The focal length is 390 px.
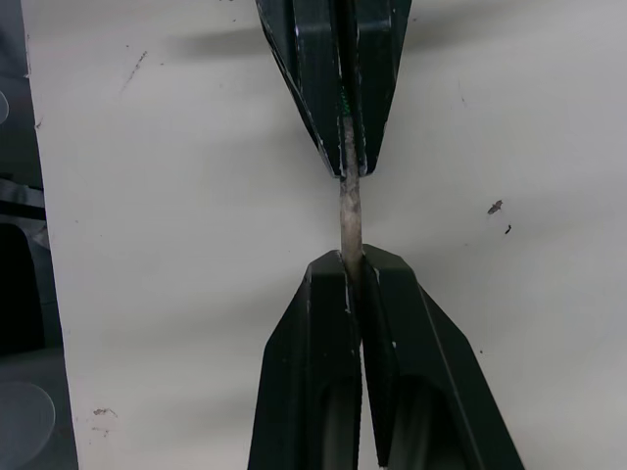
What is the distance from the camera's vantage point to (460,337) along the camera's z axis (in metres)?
0.066

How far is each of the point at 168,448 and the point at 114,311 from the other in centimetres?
5.0

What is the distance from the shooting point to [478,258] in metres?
0.141

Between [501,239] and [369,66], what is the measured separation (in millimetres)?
95

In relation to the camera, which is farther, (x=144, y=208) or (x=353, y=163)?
(x=144, y=208)

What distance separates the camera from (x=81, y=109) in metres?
0.152

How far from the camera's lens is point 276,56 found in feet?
0.276

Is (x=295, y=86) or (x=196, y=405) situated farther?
(x=196, y=405)

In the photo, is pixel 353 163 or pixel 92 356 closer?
pixel 353 163

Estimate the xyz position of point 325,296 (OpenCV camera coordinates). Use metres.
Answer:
(0.002, 0.012, 0.071)

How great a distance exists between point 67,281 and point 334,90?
11.8 centimetres

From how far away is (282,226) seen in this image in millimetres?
140

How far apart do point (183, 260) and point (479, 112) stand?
129 mm

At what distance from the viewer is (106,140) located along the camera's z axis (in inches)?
5.87

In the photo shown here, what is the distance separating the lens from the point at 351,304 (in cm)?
7.0

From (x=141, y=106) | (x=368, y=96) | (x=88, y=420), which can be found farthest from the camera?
(x=141, y=106)

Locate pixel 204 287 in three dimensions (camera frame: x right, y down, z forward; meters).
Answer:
(-0.039, 0.019, 0.136)

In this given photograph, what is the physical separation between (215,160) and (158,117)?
3.1 centimetres

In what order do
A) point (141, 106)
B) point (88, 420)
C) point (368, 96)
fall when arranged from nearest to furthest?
point (368, 96)
point (88, 420)
point (141, 106)

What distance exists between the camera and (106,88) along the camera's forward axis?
6.09 inches

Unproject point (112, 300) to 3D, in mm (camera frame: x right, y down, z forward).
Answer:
(-72, 24, 135)

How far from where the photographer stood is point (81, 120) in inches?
5.95

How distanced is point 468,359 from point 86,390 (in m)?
0.125
